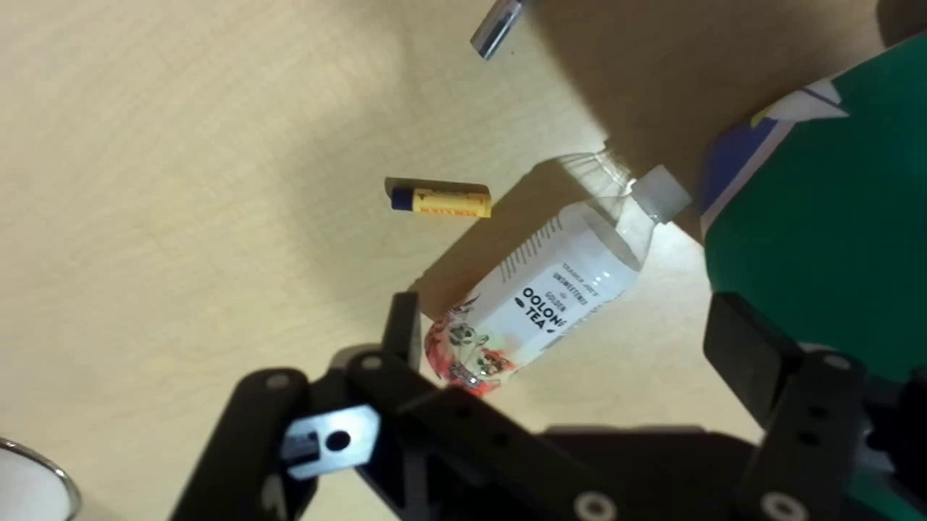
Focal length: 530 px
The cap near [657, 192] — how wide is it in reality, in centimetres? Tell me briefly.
To grasp the cap near [657, 192], the gripper must open about 3.3 cm.
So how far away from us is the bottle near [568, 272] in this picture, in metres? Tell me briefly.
Seen from the camera, the bottle near [568, 272] lies at a depth of 0.326 m.
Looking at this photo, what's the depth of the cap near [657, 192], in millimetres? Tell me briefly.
The depth of the cap near [657, 192] is 336 mm.
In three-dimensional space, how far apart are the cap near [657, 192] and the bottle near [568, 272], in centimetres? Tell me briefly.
The Euclidean distance from the cap near [657, 192] to the bottle near [568, 272] measures 7.8 cm.
